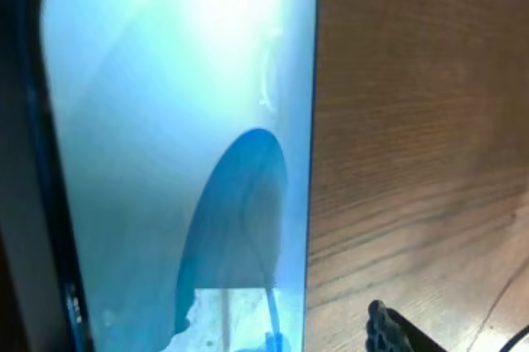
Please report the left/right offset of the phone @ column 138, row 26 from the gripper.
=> Relative to the jaws, the side-to-side position of the phone @ column 138, row 26 is 0.6 inches to the left.
